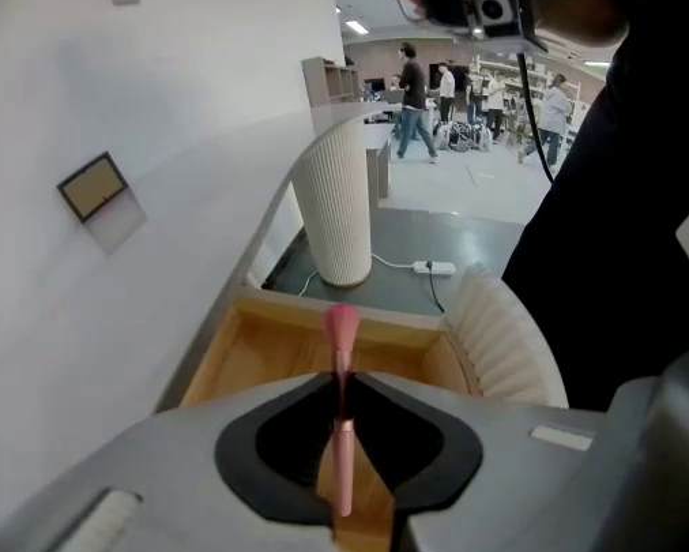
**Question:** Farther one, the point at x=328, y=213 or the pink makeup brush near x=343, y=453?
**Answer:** point at x=328, y=213

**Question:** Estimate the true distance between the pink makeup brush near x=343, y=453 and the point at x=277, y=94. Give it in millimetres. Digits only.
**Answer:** 1135

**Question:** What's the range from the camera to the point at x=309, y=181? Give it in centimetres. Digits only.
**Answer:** 61.2

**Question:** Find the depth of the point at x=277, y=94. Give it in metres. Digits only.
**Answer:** 0.707

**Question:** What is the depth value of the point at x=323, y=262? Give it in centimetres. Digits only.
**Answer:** 87.1

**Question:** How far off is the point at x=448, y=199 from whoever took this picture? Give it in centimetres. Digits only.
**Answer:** 193.0

